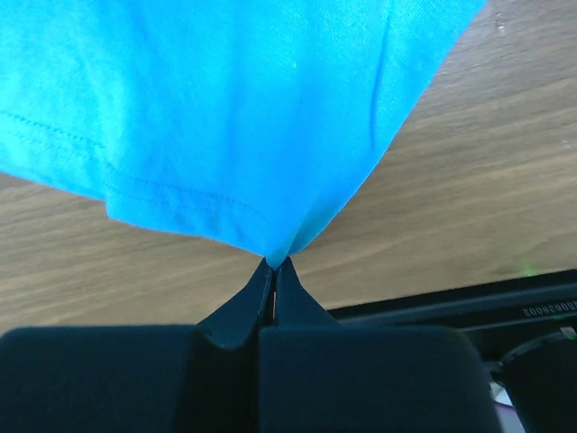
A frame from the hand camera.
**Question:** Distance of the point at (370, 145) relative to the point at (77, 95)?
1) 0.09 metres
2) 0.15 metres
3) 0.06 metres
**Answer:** 1

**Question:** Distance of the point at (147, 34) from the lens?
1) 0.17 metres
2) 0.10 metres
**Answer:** 2

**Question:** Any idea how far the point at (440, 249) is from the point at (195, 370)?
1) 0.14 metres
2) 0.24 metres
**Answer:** 1

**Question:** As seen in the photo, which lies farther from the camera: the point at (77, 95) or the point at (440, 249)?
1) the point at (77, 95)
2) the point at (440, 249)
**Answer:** 2

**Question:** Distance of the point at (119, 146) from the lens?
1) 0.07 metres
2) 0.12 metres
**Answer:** 2

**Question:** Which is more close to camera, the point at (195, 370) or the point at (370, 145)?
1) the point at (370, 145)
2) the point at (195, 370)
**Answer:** 2

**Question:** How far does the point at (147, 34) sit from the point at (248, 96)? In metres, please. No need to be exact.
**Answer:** 0.03 metres

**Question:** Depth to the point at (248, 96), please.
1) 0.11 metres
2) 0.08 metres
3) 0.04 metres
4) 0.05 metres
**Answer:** 1

